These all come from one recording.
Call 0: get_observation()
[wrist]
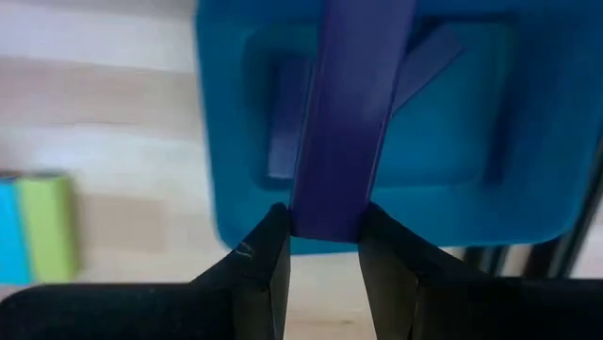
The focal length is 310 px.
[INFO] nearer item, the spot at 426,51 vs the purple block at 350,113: the purple block at 350,113
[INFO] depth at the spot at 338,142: 9.0 cm
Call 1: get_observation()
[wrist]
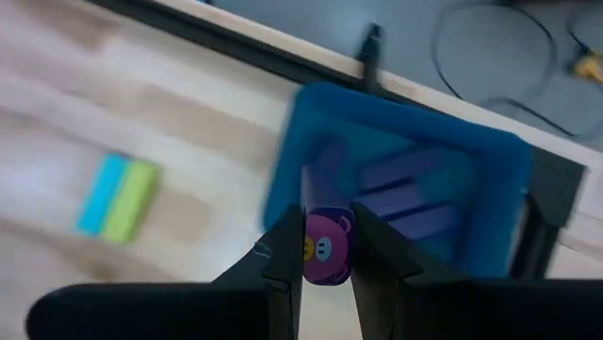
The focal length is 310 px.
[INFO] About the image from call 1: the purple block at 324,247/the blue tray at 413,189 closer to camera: the purple block
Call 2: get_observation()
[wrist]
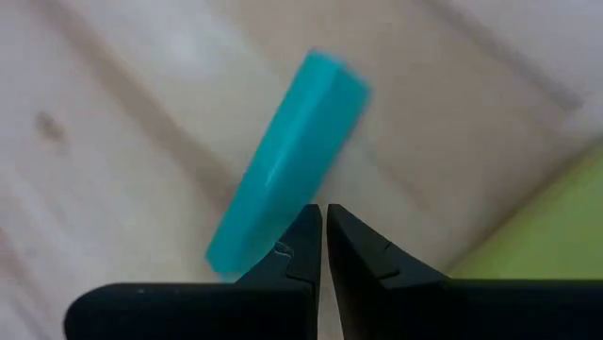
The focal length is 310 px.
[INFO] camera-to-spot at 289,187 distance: 10.6 cm
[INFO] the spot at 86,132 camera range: 14.2 cm
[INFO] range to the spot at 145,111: 13.5 cm
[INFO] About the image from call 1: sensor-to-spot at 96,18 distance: 31.5 cm
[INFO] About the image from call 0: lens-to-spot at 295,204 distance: 9.6 cm
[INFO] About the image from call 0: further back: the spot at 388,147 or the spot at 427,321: the spot at 388,147
